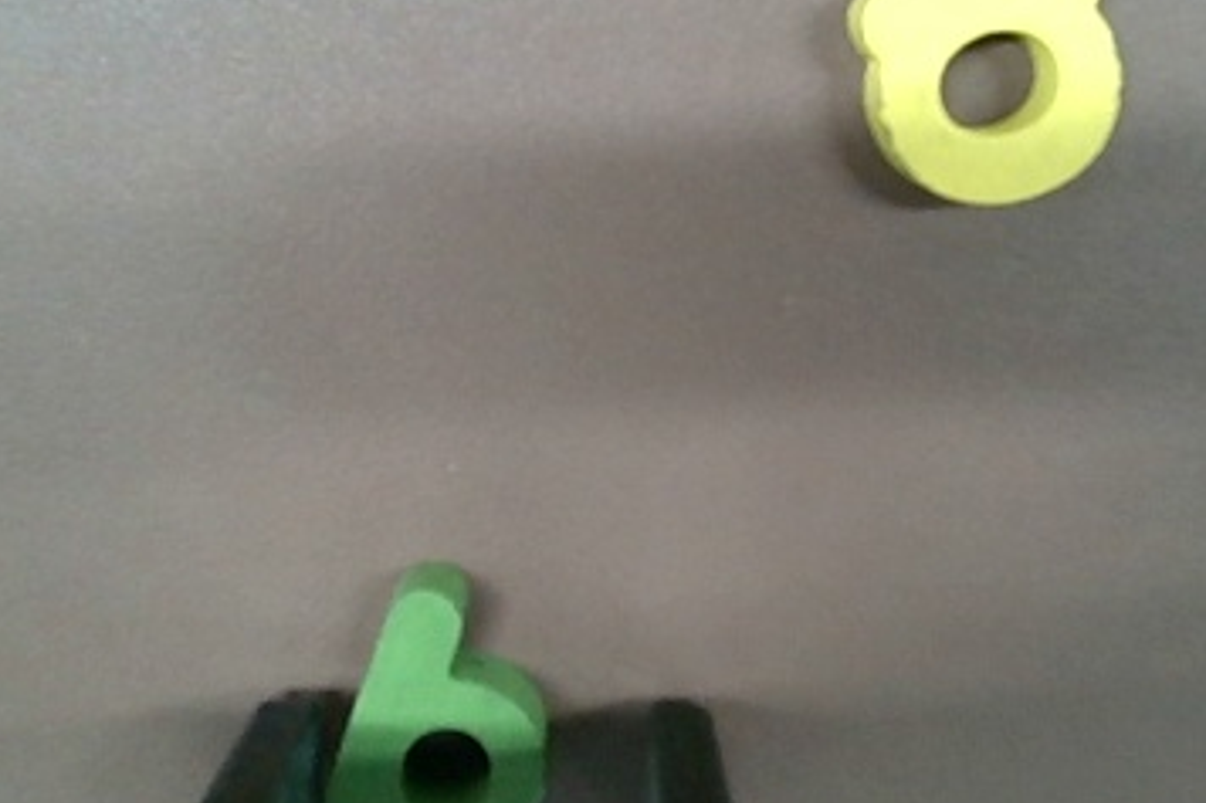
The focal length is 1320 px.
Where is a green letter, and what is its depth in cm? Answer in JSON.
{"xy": [435, 723], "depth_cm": 15.0}
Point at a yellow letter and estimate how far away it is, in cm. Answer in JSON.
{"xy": [994, 72], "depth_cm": 13.9}
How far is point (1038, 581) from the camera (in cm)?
15.1
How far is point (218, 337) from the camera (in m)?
0.149
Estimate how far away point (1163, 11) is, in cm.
13.8
